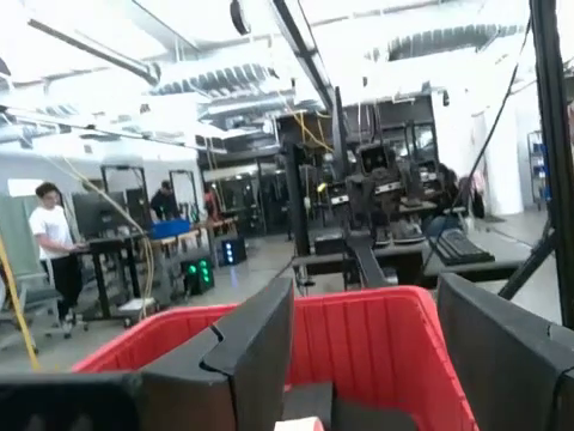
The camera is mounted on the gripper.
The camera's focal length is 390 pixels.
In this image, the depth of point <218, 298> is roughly 4.74m.
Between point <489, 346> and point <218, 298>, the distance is 4.84m.
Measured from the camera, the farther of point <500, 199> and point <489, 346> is point <500, 199>.
